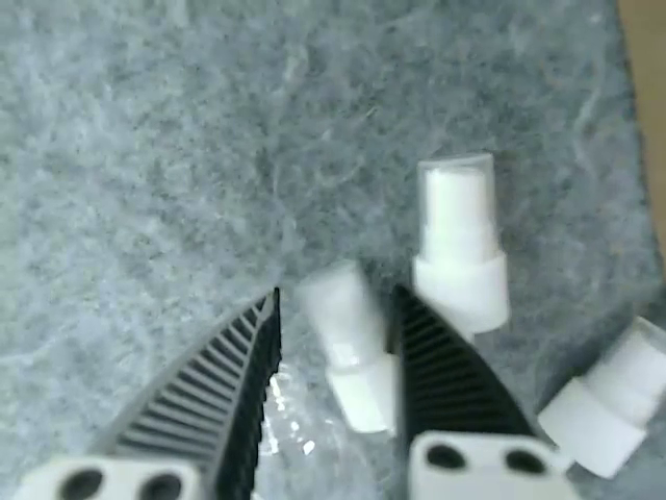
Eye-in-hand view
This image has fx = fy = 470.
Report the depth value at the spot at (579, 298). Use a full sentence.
The spot at (579, 298) is at a depth of 13.2 cm.

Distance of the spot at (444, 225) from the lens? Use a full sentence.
Along the camera's viewing axis, the spot at (444, 225) is 11.6 cm out.

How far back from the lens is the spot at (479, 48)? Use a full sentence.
Looking through the camera, the spot at (479, 48) is about 11.1 cm away.

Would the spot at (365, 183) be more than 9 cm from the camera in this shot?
Yes

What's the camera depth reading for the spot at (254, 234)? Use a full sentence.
The distance between the lens and the spot at (254, 234) is 12.7 cm.

